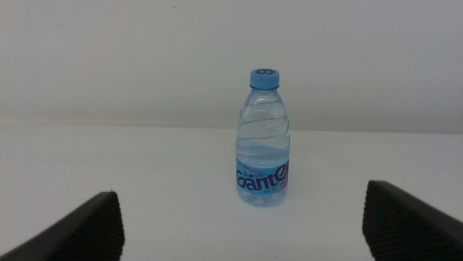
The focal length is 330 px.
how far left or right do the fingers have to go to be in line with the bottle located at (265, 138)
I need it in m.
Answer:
Seen from the wrist camera, the bottle located at (265, 138) is offset from the fingertips by 0.030 m to the right.
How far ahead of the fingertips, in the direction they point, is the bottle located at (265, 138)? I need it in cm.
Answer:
The axial distance from the jaws to the bottle located at (265, 138) is 22.5 cm.
